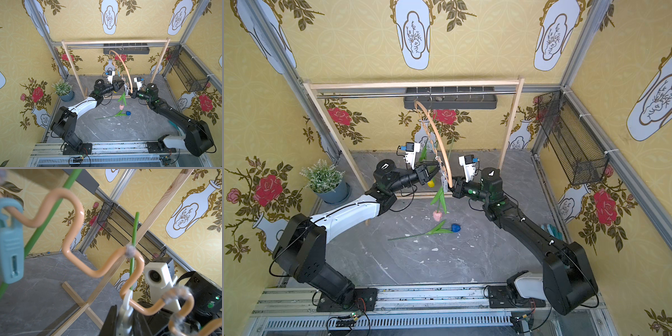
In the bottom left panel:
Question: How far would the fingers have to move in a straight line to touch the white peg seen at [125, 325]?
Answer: about 1.7 cm

